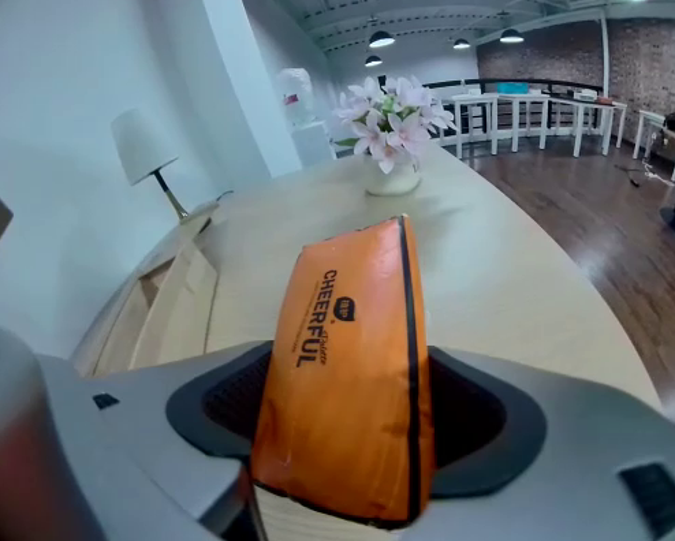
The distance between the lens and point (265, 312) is 251 mm.
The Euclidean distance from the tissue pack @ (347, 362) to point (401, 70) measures 5898 mm.
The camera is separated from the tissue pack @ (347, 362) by 96 mm.
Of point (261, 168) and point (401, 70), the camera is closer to point (261, 168).
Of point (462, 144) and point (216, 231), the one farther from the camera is point (462, 144).
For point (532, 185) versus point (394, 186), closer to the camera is point (394, 186).
